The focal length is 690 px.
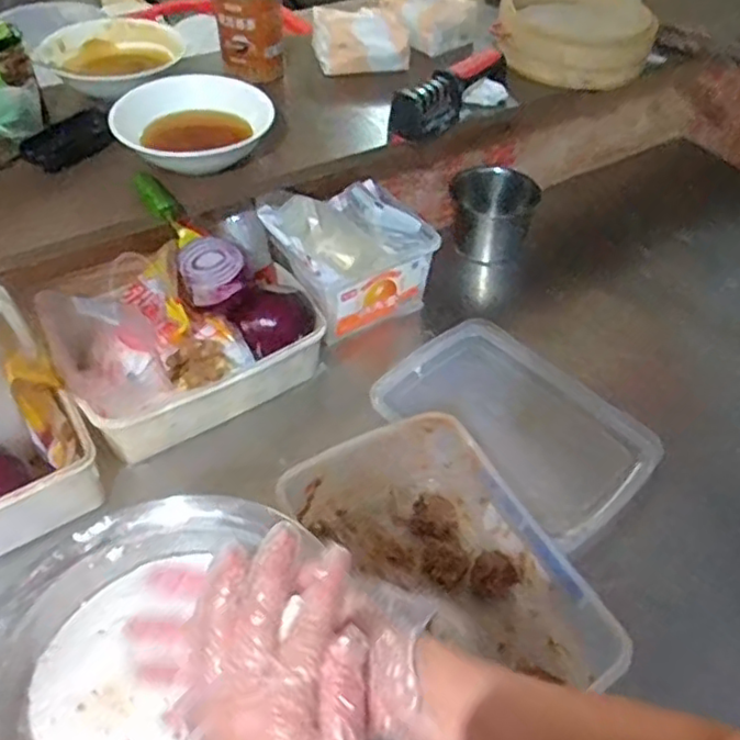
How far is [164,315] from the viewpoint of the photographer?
837 millimetres

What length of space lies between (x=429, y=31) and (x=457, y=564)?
76.4 cm

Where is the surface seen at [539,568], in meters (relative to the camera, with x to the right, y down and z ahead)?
(0.166, 0.193, 0.675)

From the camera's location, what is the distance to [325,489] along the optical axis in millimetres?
752

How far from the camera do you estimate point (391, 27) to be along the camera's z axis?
0.958 metres

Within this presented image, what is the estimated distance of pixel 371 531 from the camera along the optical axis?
2.475ft

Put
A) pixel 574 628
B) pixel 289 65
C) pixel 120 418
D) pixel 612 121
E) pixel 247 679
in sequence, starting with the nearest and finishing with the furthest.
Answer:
1. pixel 247 679
2. pixel 574 628
3. pixel 120 418
4. pixel 289 65
5. pixel 612 121

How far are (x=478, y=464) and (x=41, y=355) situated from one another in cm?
47.1

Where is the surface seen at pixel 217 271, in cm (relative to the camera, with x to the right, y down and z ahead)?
(-16.9, -11.0, 77.6)

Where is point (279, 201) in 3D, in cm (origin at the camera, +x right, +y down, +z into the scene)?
(-11.6, -21.6, 88.7)

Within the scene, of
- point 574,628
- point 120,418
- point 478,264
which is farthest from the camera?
point 478,264

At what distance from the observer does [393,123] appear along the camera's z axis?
0.856m

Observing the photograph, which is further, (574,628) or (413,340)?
(413,340)

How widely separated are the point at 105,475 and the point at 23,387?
0.480 ft

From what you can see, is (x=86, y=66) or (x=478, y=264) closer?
(x=86, y=66)

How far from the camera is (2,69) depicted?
0.801 metres

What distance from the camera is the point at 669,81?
1.246 metres

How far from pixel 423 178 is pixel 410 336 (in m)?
0.255

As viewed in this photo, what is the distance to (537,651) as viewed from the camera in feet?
2.164

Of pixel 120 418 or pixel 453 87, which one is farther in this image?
pixel 453 87

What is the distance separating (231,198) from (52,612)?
1.586 feet

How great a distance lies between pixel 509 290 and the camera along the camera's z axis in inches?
44.38

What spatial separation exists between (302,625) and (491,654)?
15.18 inches
